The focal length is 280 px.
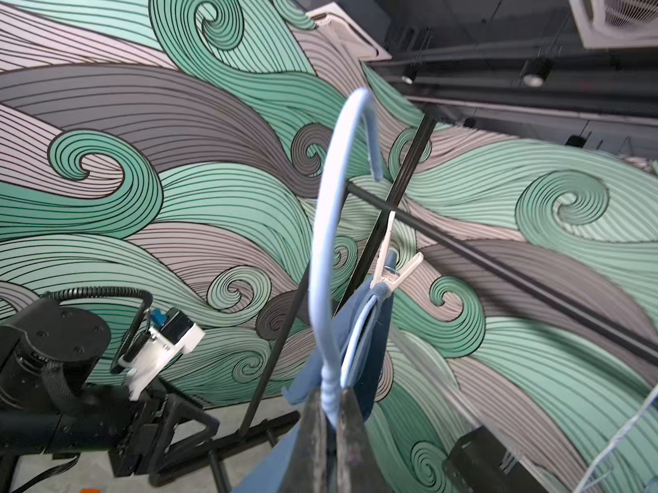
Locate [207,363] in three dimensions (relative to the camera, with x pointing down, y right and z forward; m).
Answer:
(0.308, -0.344, 0.782)

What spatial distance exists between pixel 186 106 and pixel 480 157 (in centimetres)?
67.8

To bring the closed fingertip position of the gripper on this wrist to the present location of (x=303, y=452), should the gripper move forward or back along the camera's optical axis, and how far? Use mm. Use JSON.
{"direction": "back", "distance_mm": 28}

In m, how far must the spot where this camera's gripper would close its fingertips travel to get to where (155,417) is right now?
0.296

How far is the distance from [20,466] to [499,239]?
42.06 inches

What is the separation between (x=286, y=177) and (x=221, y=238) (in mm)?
206

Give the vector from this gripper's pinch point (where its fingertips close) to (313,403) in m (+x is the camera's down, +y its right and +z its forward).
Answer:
(-0.005, -0.005, -0.011)

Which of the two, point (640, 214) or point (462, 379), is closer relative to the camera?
point (640, 214)

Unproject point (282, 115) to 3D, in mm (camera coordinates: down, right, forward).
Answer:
(-274, -104, 615)

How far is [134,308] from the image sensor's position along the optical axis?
0.616 meters

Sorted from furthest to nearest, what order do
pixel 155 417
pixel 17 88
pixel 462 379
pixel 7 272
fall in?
1. pixel 462 379
2. pixel 7 272
3. pixel 17 88
4. pixel 155 417

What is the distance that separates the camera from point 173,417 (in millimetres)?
297

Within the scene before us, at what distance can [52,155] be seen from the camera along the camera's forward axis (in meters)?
0.437

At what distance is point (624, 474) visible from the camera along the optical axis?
0.445m

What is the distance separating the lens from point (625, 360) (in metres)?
0.462

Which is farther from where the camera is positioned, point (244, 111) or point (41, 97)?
point (244, 111)

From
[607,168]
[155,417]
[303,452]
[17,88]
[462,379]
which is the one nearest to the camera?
[303,452]

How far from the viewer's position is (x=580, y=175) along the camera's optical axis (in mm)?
545

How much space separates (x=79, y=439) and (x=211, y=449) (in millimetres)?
502

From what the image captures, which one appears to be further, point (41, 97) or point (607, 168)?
point (607, 168)

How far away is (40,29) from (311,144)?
472mm

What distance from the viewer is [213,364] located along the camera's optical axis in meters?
0.793

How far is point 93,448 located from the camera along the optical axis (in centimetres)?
26.6

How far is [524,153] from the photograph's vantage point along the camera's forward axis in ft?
2.060

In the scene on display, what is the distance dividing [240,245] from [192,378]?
0.396 meters

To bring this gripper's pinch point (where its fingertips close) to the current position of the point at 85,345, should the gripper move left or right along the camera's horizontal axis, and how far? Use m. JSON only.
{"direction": "left", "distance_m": 0.209}

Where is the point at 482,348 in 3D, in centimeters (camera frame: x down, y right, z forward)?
(21.6, 34.8, 63.3)
